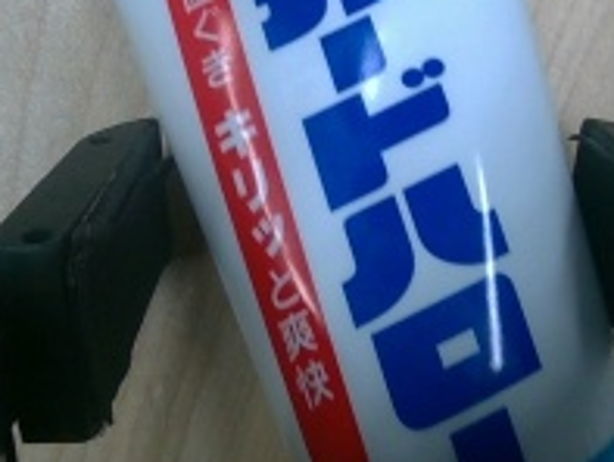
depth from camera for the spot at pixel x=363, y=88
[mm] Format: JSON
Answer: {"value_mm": 82}
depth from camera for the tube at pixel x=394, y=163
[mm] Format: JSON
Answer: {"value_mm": 80}
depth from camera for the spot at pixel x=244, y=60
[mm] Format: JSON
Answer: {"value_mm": 83}
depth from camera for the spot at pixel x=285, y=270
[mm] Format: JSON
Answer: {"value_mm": 81}
